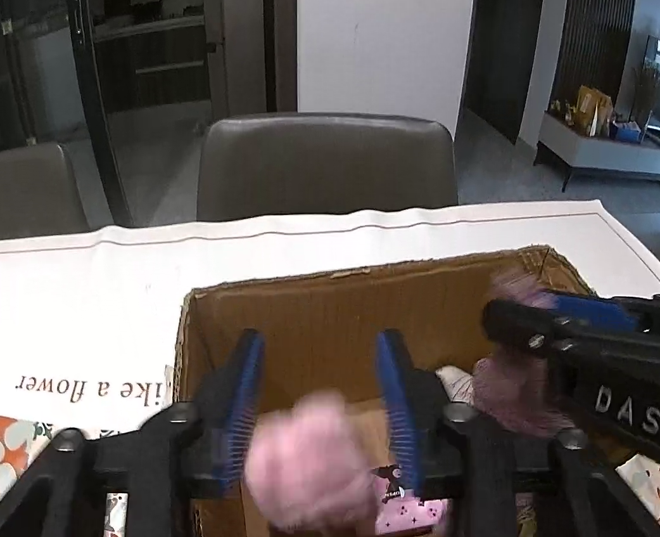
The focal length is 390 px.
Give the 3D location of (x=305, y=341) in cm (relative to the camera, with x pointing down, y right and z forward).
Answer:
(4.4, -1.5, 23.4)

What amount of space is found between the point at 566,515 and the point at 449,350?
0.24 meters

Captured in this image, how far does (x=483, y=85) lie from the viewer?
2.86 metres

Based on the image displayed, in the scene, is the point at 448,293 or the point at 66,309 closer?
the point at 448,293

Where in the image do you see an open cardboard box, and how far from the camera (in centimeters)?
(325, 283), 20.9 centimeters

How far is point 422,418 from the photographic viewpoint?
0.263 feet

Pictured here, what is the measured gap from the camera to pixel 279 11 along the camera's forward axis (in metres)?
0.98

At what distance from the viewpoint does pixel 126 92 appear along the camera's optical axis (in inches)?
104.34

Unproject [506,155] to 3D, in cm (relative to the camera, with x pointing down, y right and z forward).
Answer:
(-76.6, 122.9, 242.2)

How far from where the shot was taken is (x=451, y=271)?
223mm

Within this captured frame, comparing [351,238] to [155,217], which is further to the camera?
[155,217]

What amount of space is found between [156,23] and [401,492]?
3.23 meters

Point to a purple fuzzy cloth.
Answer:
[515,384]

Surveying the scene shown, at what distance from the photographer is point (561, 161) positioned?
7.104 ft

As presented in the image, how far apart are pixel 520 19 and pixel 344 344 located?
297.4 centimetres

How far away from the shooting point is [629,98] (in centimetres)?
198.8

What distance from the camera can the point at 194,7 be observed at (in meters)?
2.54

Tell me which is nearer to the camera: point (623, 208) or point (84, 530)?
point (84, 530)

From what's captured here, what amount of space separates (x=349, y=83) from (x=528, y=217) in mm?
858

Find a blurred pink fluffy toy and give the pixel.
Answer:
(309, 473)
